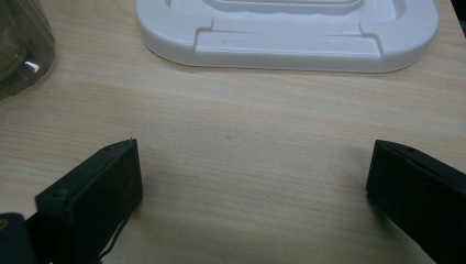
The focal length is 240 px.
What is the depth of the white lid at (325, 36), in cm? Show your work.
Real size ≈ 15.1 cm
Edge pixels: (142, 36), (433, 36)
Size in the image = 433 − 142 = 291 px
Distance from the camera = focal length × real size ÷ size in the image = 240 × 15.1 ÷ 291 = 12.5 cm
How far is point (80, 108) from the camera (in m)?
0.116
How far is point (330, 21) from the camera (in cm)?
13.6
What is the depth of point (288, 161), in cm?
10.3
